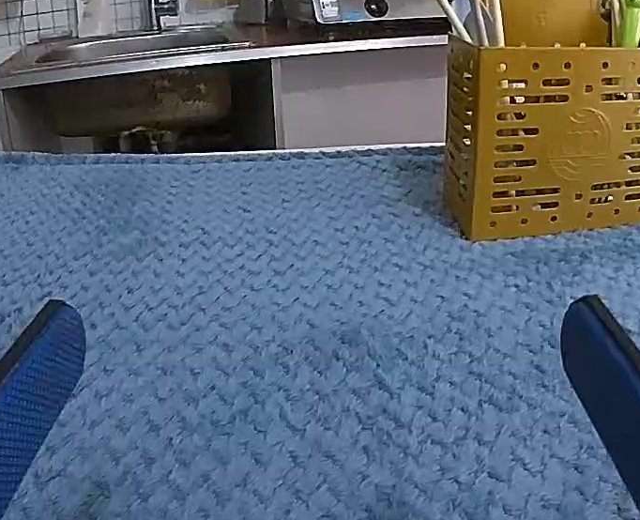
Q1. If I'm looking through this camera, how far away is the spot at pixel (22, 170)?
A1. Around 513 mm

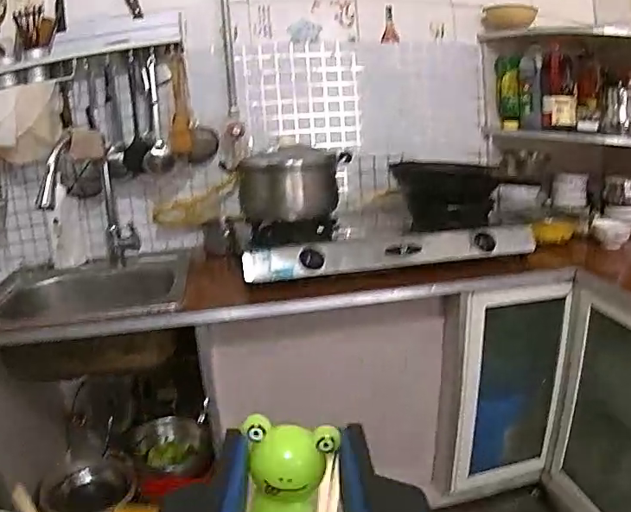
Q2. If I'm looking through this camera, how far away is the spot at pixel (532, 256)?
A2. Around 1283 mm

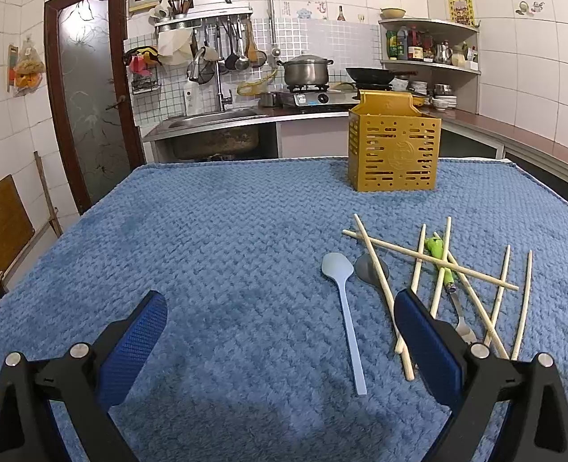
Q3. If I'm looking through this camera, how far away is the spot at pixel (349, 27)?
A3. Around 1475 mm

